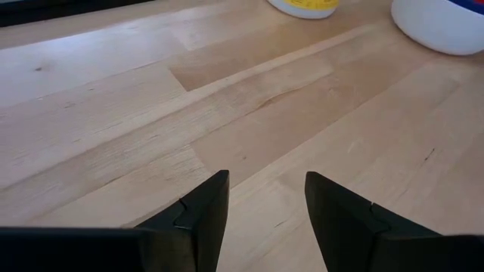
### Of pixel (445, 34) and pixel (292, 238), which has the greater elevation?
Pixel (445, 34)

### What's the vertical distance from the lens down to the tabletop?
Approximately 15.5 cm

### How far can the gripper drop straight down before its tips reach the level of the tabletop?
Approximately 5.6 cm

